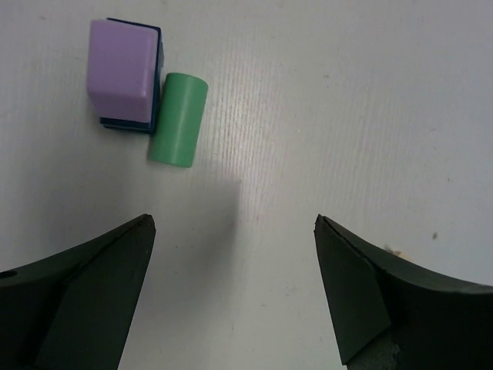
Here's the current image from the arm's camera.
(1) From the camera's view, which side of the purple block at <122, 48>, right or left, is farther from the gripper?
a: left
b: right
Solution: a
(2) Using the usual image convention with the origin at the top-left corner, which has a greater row index: the purple block at <122, 48> or the mint green cylinder at <173, 144>?
a: the mint green cylinder
b: the purple block
Solution: a
(3) If something struck the purple block at <122, 48> on its left as seen in the photo, would the purple block at <122, 48> move toward the middle or the edge of the frame?
a: the edge
b: the middle
Solution: b
(4) In pixel coordinates where y counts downward from the top row, which of the purple block at <122, 48> or the mint green cylinder at <173, 144> has the smaller y value?
a: the purple block
b: the mint green cylinder
Solution: a
